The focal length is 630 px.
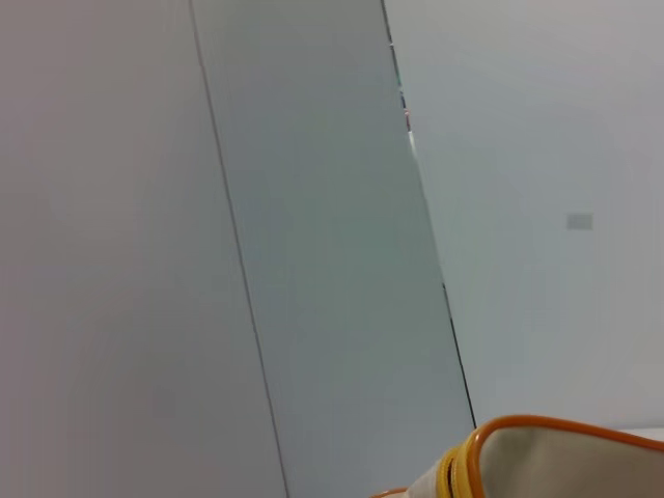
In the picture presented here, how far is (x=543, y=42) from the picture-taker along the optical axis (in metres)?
0.838

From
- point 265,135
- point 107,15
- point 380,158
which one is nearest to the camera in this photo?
point 107,15

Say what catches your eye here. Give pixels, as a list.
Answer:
- bag (561,458)

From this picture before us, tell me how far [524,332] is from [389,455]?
10.95 inches

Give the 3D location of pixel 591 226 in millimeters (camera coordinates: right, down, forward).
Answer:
(343, -33, 819)

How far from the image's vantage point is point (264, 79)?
2.274 ft

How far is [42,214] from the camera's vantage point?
1.482 ft

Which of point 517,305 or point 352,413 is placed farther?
point 517,305

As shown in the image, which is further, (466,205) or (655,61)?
(466,205)

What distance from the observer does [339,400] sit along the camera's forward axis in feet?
2.231

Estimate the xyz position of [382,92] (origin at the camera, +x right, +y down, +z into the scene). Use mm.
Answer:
(82, -228, 905)

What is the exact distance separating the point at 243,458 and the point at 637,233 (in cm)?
55.3

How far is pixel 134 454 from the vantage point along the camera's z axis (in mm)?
469

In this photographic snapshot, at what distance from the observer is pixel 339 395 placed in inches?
26.84

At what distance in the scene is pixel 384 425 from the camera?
73.6cm

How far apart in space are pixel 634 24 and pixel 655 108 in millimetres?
106

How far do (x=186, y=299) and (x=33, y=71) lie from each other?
0.210 m

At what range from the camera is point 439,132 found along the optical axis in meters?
0.930
